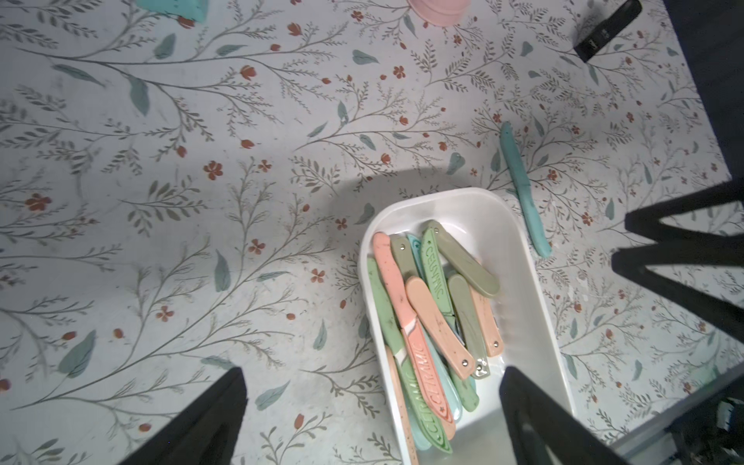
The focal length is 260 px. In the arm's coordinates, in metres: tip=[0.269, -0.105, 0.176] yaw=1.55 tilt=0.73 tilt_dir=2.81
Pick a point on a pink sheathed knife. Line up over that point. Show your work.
Pink sheathed knife: pixel (417, 347)
Going straight down, the gripper lands at: (326, 326)
Gap right in the picture ~ 0.080 m
Gap up in the picture ~ -0.016 m
Picture right, in the arm's axes = (cos(yaw), sin(yaw)) = (cos(1.55), sin(1.55)) = (0.021, 1.000)
Picture up, in the arm's axes = (-sin(yaw), cos(yaw)) = (-1.000, 0.021)
Move = gap right * picture right + gap up * picture up = 0.080 * (0.021, 1.000) + (-0.016) * (-1.000, 0.021) = (0.018, 0.080) m
Goal = tip + move = (0.269, -0.105) + (0.018, 0.080) = (0.287, -0.025) m
Length of the move = sqrt(0.018**2 + 0.080**2) = 0.082 m
Already lined up (within 0.02 m)? 0.082 >= 0.02, so no
